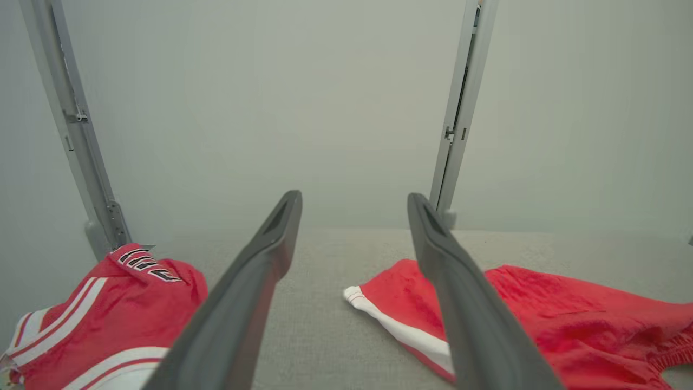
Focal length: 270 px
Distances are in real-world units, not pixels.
Question: Please determine how far apart the point at <512, 222> and the point at <108, 316> are. A rough figure will do.
Answer: 98 cm

Question: Please determine how far apart the point at <73, 232> and the point at <352, 300> are. A rough figure will do.
Answer: 72 cm

Question: Please determine how far apart the point at <618, 368> and the point at <453, 119> are. A rough figure will do.
Answer: 62 cm

Question: Looking at this photo, what's the depth of the point at <139, 80>? A rough figure will do.
Answer: 64 cm

Question: Depth of the point at <108, 316> from the viewer? A rough figure will do.
Answer: 24 cm

Question: Distance of the point at <73, 232> from the lens? A rough figure will do.
Answer: 60 cm

Question: Who is nearer to the camera, the point at <453, 119> or the point at <618, 368>?
Answer: the point at <618, 368>

